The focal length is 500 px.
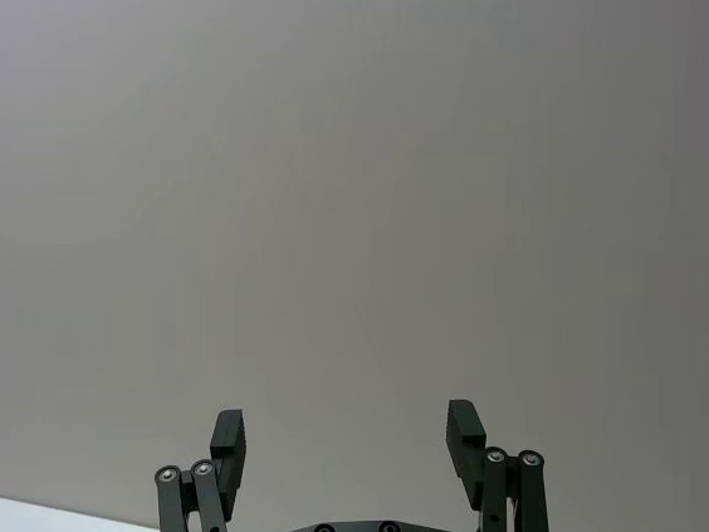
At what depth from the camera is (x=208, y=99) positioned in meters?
0.36

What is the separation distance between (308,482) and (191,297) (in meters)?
0.19

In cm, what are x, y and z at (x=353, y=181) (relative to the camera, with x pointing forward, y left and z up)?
(35.6, 0.1, 6.0)

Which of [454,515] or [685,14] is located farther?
[454,515]

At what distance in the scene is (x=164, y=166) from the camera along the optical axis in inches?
14.64

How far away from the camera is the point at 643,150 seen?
325mm

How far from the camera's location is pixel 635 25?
0.32 m

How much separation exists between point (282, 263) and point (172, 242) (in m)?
0.09

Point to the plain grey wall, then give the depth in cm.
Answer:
[337,161], 35.4 cm

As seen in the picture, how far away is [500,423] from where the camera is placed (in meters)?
0.38

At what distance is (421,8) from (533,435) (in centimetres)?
31.5

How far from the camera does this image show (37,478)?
47.9cm

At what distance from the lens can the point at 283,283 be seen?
383 millimetres

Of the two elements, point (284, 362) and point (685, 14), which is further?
point (284, 362)

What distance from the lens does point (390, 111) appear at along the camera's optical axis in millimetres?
342

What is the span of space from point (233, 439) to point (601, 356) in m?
0.29

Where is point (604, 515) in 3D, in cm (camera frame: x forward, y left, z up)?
(36.2, -18.3, -18.3)
